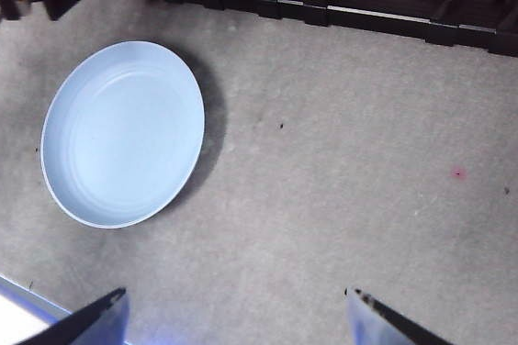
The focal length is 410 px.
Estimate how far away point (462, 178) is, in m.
0.337
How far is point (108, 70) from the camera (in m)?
0.459
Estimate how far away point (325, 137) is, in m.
0.380
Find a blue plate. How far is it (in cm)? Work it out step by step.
Location: (123, 133)
Edges: (72, 218), (172, 52)
Apparent size = sqrt((172 - 72)^2 + (218 - 52)^2) = 194 px
Actual size ≈ 19.9 cm
Depth = focal length * actual size / apparent size = 410 * 19.9 / 194 = 42.1 cm
